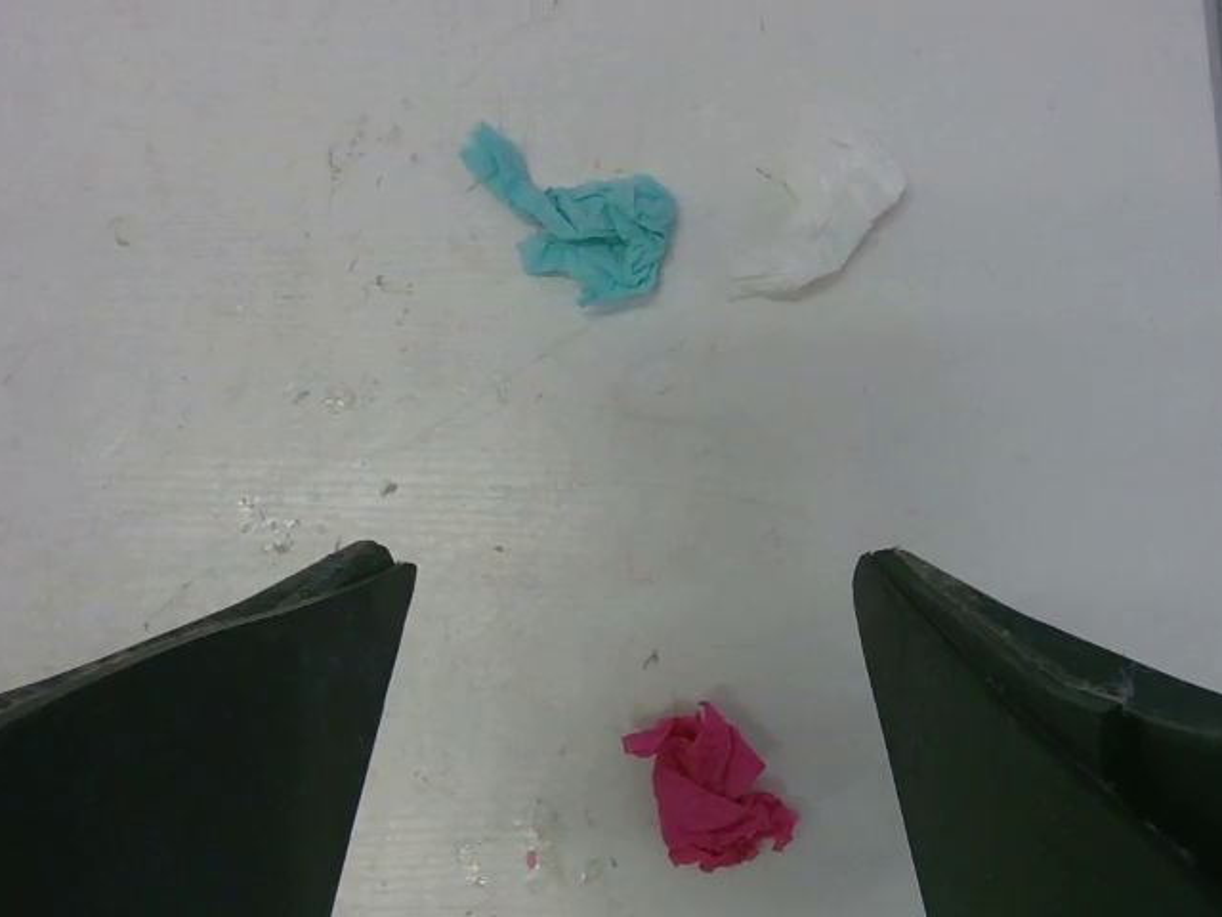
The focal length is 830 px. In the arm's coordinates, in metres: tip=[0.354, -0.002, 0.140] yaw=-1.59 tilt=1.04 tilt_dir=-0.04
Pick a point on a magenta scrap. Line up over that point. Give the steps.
Magenta scrap: at (709, 788)
Spot straight below the gripper: (617, 576)
Offset right in the image: about 0.028 m
Offset up in the image: about -0.066 m
Image right, in the arm's axes = (cos(yaw), sin(yaw)) = (cos(-1.59), sin(-1.59)) = (-0.019, -1.000)
Image up, in the arm's axes = (-sin(yaw), cos(yaw)) = (1.000, -0.019)
Move = offset right * image right + offset up * image up = 0.028 * (-0.019, -1.000) + (-0.066) * (1.000, -0.019) = (-0.067, -0.027) m
Target = tip + move = (0.354, -0.002) + (-0.067, -0.027) = (0.287, -0.029) m
Distance to move = sqrt((-0.067)^2 + (-0.027)^2) = 0.072 m
Lined up to begin with (within 0.02 m)? 0.072 >= 0.02, so no
